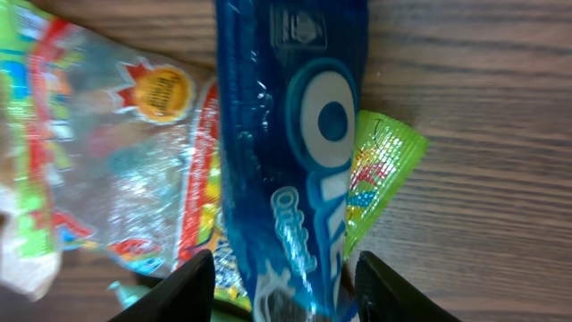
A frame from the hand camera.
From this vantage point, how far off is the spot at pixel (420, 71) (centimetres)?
That's 11.6 cm.
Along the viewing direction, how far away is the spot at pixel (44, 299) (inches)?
The depth is 9.6 in.
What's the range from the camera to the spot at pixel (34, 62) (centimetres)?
About 12.3 cm from the camera.
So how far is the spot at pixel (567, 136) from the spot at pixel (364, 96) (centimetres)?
It comes to 8.3 cm.
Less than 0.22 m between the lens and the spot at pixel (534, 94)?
Yes.
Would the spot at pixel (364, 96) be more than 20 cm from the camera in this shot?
No.
